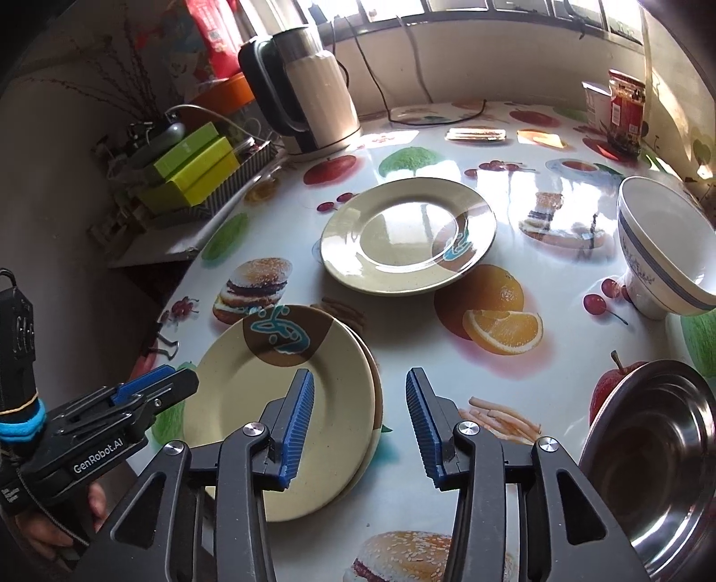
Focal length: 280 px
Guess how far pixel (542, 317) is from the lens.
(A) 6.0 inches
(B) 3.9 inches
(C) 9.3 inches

(A) 6.0 inches

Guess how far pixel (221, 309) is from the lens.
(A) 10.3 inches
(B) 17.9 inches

(A) 10.3 inches

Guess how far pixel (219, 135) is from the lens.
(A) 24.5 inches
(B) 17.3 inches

(B) 17.3 inches

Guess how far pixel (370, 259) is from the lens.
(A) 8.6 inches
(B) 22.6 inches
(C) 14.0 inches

(A) 8.6 inches

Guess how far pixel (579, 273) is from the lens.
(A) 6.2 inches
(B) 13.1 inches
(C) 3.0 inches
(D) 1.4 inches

(A) 6.2 inches

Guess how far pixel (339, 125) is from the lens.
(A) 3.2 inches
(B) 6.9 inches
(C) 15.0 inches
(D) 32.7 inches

(C) 15.0 inches

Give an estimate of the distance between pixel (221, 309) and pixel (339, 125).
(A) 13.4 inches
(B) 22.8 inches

(A) 13.4 inches

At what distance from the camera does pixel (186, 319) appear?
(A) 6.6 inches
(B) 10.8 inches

(B) 10.8 inches

